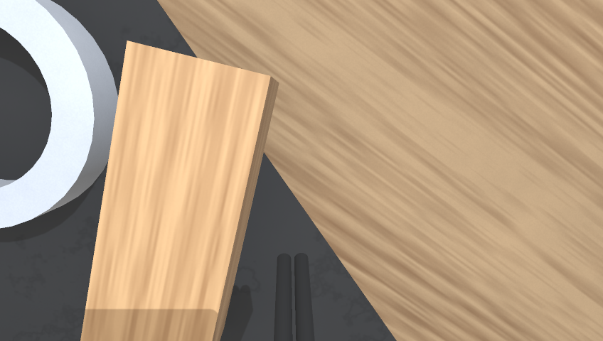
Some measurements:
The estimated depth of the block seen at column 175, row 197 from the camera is 14 centimetres.
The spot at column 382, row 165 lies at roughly 20 centimetres from the camera.
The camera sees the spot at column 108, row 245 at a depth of 14 centimetres.
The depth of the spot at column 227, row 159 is 14 centimetres.
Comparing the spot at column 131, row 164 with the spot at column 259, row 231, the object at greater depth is the spot at column 259, row 231.
